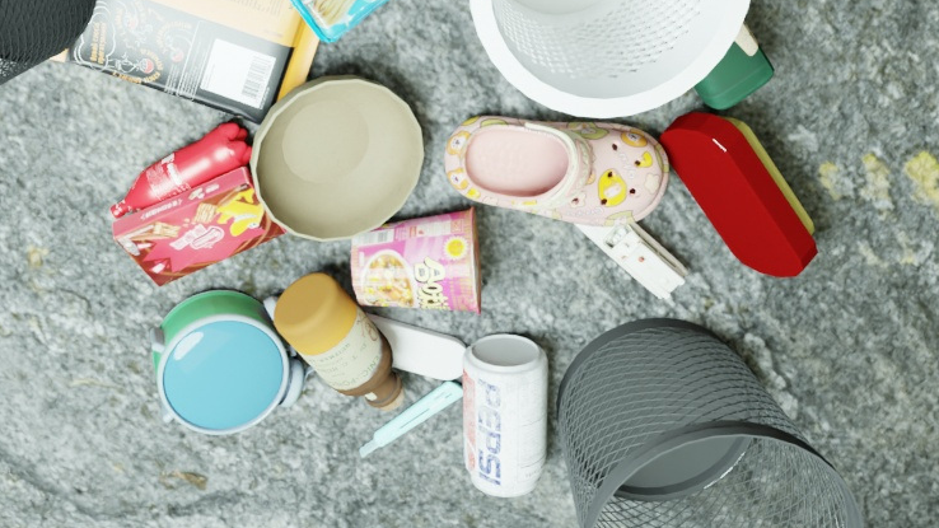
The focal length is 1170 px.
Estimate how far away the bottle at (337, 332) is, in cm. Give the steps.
Edges: (289, 285), (397, 404)
Physical span ≈ 14.7 cm
Span in pixels = √((397 − 289)² + (404 − 285)²) = 161 px
Distance = focal length × physical span / span in pixels = 1170 × 14.7 / 161 = 106.8 cm
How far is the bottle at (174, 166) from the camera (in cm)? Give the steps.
Edges: (111, 208), (250, 148)
Physical span ≈ 13.6 cm
Span in pixels = √((250 − 111)² + (208 − 148)²) = 151 px
Distance = focal length × physical span / span in pixels = 1170 × 13.6 / 151 = 105.4 cm
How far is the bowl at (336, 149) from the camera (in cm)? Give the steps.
Edges: (250, 159), (424, 159)
Physical span ≈ 15.2 cm
Span in pixels = 424 − 250 = 174 px
Distance = focal length × physical span / span in pixels = 1170 × 15.2 / 174 = 102.2 cm
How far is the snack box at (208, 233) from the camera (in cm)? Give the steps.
Edges: (129, 255), (259, 201)
Physical span ≈ 12.7 cm
Span in pixels = √((259 − 129)² + (255 − 201)²) = 141 px
Distance = focal length × physical span / span in pixels = 1170 × 12.7 / 141 = 105.4 cm
